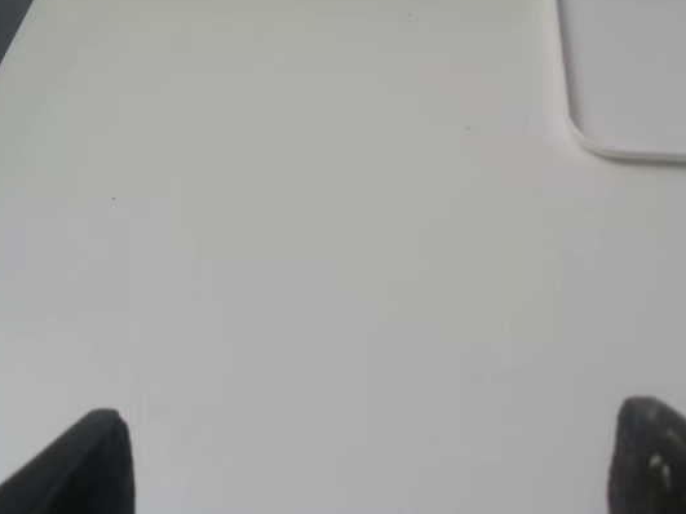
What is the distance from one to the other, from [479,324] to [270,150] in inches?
7.26

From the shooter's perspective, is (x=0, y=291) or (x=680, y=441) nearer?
(x=680, y=441)

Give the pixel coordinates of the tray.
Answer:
[646,45]

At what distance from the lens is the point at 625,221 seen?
48.9cm

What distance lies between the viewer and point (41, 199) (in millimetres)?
491

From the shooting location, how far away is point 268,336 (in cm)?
43.1

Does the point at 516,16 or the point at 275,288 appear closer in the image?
the point at 275,288

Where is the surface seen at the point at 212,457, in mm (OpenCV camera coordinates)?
(-64, 98, 388)

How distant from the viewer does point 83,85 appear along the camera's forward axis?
1.832 feet

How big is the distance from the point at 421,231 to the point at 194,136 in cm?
17.0

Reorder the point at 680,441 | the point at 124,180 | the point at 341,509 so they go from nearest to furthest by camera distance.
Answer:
the point at 680,441
the point at 341,509
the point at 124,180

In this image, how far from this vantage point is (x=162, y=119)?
0.538 m

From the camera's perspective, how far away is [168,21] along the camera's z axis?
0.607 metres

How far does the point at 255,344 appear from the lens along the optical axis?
1.404 ft

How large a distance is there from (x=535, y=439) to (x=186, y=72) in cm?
35.2

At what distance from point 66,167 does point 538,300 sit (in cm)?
30.7

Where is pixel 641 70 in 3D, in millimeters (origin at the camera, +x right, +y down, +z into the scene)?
(218, -137, 579)

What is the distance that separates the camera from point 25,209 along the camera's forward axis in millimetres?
485
